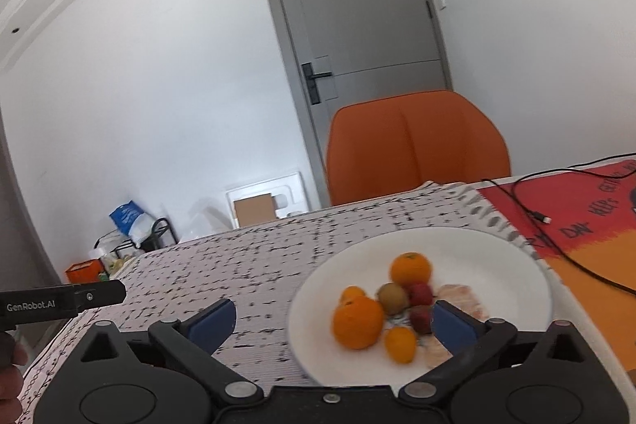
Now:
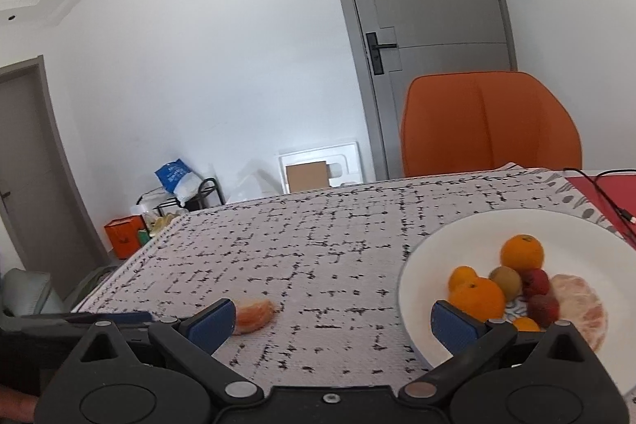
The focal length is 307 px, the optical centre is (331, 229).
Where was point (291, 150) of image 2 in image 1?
[237, 185]
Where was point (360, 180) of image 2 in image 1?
[304, 209]
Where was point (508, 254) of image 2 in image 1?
[395, 271]
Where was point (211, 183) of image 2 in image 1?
[164, 223]
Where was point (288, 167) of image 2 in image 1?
[236, 202]
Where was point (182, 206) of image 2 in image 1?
[138, 247]
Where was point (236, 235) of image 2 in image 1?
[177, 274]
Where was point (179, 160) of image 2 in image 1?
[131, 201]
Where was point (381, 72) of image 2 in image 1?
[318, 101]
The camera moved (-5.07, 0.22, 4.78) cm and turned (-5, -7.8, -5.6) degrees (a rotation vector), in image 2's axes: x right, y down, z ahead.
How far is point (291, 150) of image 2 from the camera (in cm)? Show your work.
Same point in image 1: (237, 185)
Lens distortion: small
With the camera's turn undone = (237, 185) rotated by (5, 7.8, 5.6) degrees = (286, 152)
Parallax in x = 286 − 291 = -5 px, too small to triangulate
Depth by eye ≈ 172.3 cm
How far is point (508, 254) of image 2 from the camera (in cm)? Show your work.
Same point in image 1: (395, 271)
Lens distortion: too large to triangulate
Depth by eye ≈ 21.0 cm
